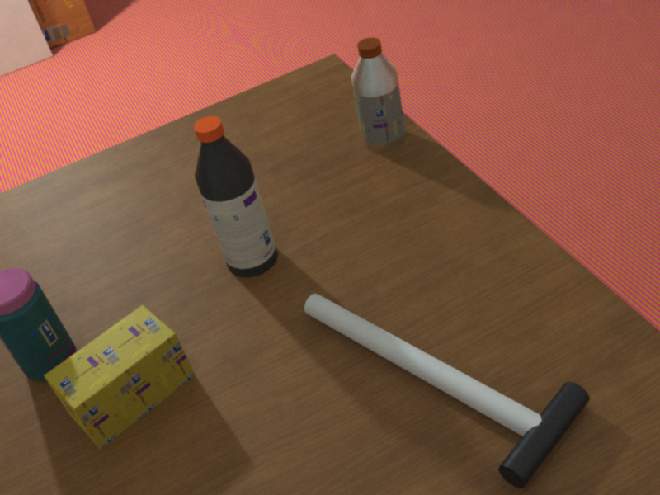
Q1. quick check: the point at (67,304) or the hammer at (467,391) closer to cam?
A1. the hammer at (467,391)

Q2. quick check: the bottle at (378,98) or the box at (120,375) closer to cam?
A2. the box

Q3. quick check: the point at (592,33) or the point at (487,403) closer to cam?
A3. the point at (487,403)

